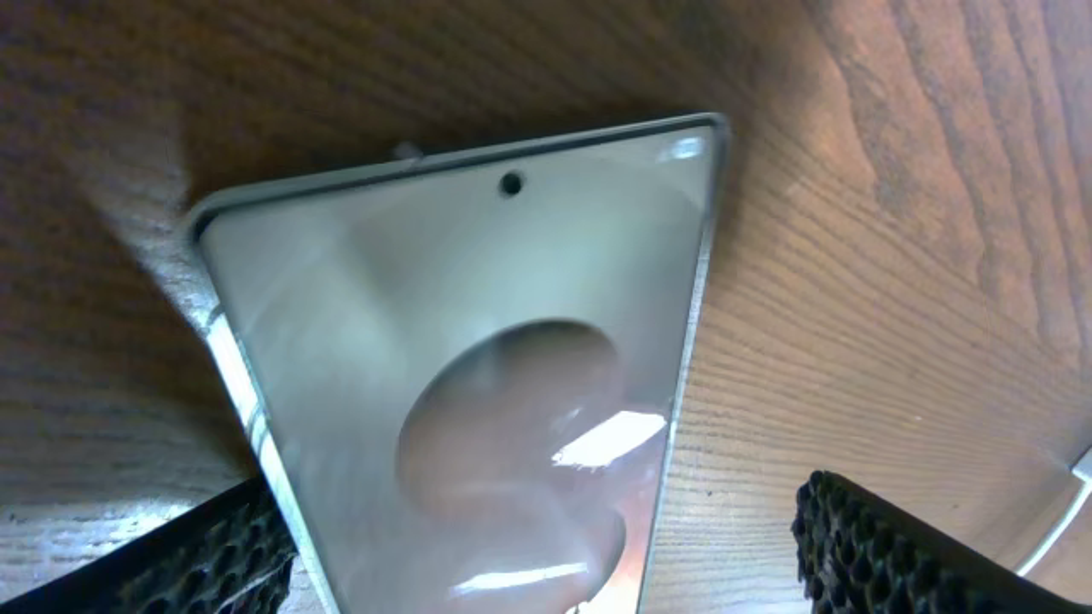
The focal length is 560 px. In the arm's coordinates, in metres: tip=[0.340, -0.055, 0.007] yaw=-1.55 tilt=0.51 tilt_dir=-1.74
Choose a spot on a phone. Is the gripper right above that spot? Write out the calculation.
Phone: at (453, 324)
Where the gripper would land: (513, 455)
Error right in the image ≈ -0.008 m
Error up in the image ≈ 0.032 m
Image right, in the arm's axes = (cos(yaw), sin(yaw)) = (cos(-1.55), sin(-1.55)) = (0.021, -1.000)
Image up, in the arm's axes = (-sin(yaw), cos(yaw)) = (1.000, 0.021)
Move = error right * image right + error up * image up = -0.008 * (0.021, -1.000) + 0.032 * (1.000, 0.021) = (0.032, 0.009) m
Target = tip + move = (0.340, -0.055) + (0.032, 0.009) = (0.372, -0.046) m
Distance to move = sqrt(0.032^2 + 0.009^2) = 0.033 m
Lined up (within 0.02 m)? 0.033 >= 0.02, so no
